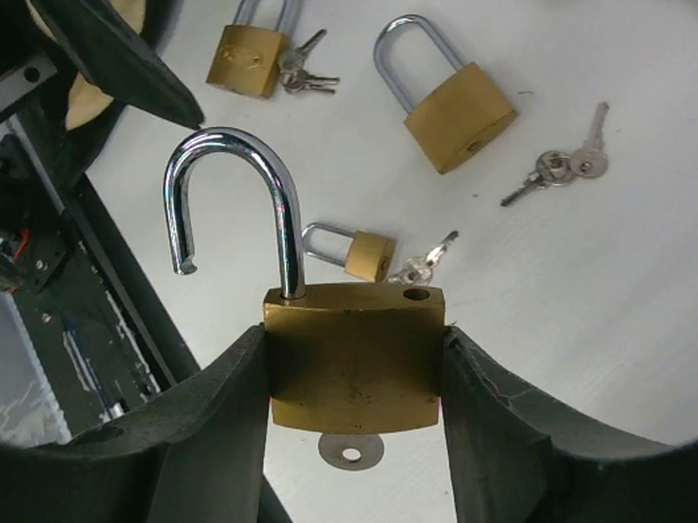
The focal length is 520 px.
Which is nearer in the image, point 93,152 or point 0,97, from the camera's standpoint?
point 0,97

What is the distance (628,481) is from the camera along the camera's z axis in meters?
0.04

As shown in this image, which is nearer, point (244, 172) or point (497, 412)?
point (497, 412)

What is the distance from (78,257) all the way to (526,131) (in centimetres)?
42.4

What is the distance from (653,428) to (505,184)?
15.4 cm

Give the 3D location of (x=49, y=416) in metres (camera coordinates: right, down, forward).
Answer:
(-0.286, 0.148, 0.494)

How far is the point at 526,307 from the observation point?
11.47 inches

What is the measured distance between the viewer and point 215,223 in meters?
0.43

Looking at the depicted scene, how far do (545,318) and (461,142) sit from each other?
0.11m

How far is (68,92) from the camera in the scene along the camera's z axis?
48.5 centimetres

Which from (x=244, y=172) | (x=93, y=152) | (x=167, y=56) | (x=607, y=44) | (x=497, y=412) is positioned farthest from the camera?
(x=93, y=152)

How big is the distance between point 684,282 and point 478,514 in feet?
0.72

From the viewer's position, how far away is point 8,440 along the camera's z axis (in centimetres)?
52.5

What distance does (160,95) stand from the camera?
0.601 ft

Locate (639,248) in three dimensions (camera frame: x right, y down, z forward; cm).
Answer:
(15.3, -0.7, 26.7)

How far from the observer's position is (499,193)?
0.31 meters

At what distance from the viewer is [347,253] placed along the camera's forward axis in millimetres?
344

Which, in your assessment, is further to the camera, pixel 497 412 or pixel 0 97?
pixel 0 97

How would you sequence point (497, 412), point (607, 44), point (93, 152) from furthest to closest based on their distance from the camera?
point (93, 152) → point (607, 44) → point (497, 412)

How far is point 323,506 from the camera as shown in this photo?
34.0 centimetres

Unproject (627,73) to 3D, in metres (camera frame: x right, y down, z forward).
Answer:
(0.154, -0.104, 0.282)

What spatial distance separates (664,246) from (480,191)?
105 millimetres

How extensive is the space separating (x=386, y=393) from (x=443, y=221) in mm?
204
